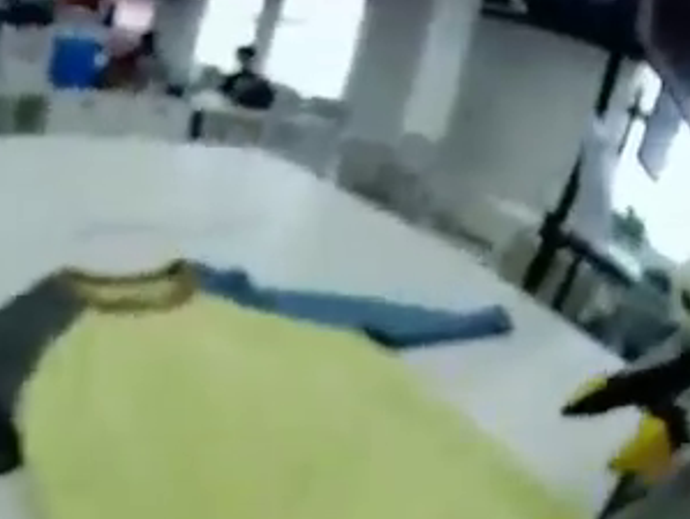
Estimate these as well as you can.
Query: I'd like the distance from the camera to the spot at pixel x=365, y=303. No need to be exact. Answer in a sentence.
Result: The camera sees the spot at pixel x=365, y=303 at a depth of 55 centimetres.
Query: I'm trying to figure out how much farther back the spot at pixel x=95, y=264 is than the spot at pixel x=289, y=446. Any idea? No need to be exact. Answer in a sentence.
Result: Subtracting the depth of the spot at pixel x=289, y=446 from that of the spot at pixel x=95, y=264 gives 16 centimetres.
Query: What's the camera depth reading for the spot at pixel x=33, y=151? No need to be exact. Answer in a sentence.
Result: In camera coordinates, the spot at pixel x=33, y=151 has a depth of 79 centimetres.
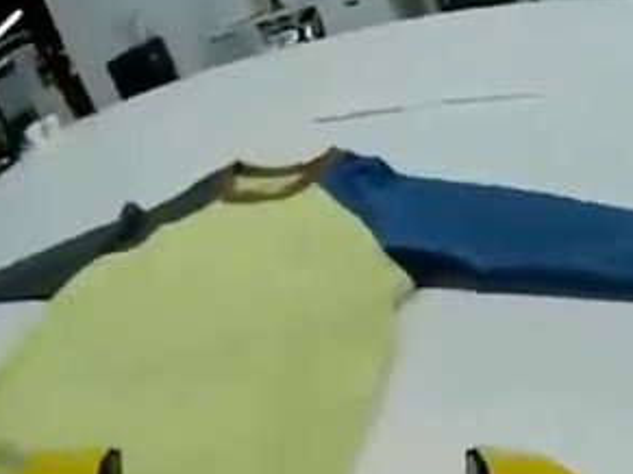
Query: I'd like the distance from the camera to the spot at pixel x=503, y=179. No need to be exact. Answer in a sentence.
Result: The camera sees the spot at pixel x=503, y=179 at a depth of 35 centimetres.
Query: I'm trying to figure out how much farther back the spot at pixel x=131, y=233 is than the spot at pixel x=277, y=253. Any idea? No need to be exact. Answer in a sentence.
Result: Subtracting the depth of the spot at pixel x=277, y=253 from that of the spot at pixel x=131, y=233 gives 13 centimetres.
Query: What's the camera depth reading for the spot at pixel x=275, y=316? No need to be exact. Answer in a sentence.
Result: In camera coordinates, the spot at pixel x=275, y=316 has a depth of 29 centimetres.
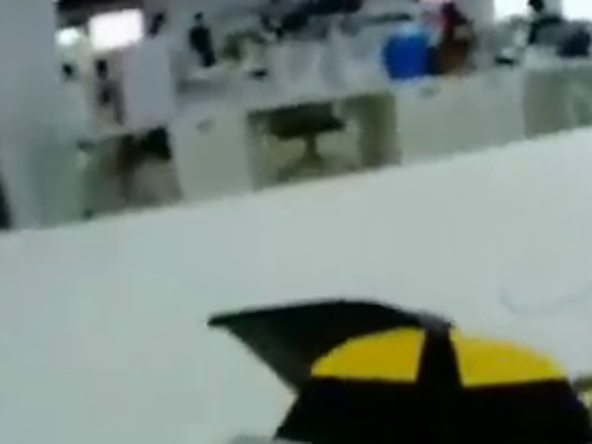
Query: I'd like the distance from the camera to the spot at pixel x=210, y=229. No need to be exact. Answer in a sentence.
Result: The camera sees the spot at pixel x=210, y=229 at a depth of 88 centimetres.
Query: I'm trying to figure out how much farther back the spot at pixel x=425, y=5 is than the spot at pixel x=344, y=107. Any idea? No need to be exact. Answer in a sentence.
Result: Subtracting the depth of the spot at pixel x=344, y=107 from that of the spot at pixel x=425, y=5 gives 144 centimetres.
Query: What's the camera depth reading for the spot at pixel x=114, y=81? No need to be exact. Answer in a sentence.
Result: In camera coordinates, the spot at pixel x=114, y=81 has a depth of 231 centimetres.
